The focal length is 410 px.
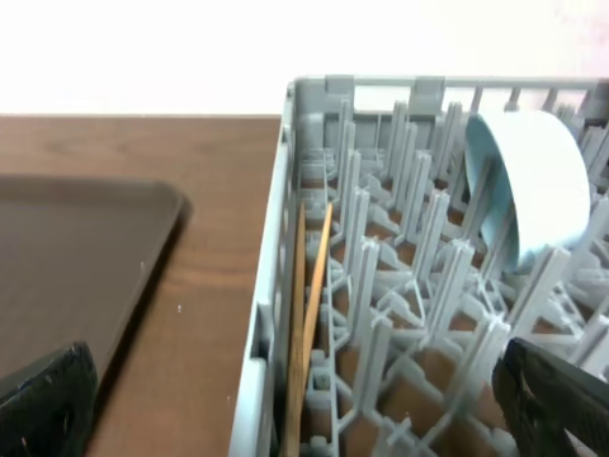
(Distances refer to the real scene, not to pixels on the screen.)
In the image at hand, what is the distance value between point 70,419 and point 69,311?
0.250 m

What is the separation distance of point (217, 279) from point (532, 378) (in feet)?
0.913

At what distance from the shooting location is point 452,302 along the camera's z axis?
25.4 cm

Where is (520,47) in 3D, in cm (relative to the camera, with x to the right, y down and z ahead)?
(28.2, -23.6, 54.3)

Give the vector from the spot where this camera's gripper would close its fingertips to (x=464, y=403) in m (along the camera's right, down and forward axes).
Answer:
(0.091, 0.061, 0.132)

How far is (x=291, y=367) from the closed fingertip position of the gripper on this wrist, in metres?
0.147

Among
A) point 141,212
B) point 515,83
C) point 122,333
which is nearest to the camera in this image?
point 122,333

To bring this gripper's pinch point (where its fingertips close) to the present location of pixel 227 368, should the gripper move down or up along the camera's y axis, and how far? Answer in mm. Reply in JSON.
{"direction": "down", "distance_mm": 58}

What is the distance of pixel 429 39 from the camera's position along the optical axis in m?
0.534

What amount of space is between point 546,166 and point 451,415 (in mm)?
157

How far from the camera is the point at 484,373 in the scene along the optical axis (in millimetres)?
208

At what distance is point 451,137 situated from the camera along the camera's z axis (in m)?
0.428

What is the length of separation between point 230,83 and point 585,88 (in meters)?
0.421

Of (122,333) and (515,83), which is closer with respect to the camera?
(122,333)

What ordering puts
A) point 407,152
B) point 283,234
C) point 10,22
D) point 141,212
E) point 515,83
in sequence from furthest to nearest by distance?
1. point 10,22
2. point 515,83
3. point 141,212
4. point 407,152
5. point 283,234

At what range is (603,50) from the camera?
54.3 cm

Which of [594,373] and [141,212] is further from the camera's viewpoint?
[141,212]

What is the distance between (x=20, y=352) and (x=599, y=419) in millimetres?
320

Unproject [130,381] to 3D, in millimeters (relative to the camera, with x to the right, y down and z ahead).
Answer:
(-112, 98, 260)

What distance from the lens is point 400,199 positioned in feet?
1.306

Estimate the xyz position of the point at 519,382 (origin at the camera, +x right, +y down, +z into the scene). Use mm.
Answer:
(43, 31, 84)

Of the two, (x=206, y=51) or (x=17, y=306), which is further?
(x=206, y=51)

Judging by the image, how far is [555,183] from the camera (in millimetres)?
252

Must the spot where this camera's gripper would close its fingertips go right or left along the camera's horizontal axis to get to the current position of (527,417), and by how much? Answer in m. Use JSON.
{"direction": "right", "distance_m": 0.047}

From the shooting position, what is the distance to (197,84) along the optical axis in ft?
1.857

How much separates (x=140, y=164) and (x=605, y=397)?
489 mm

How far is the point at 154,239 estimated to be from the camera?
368mm
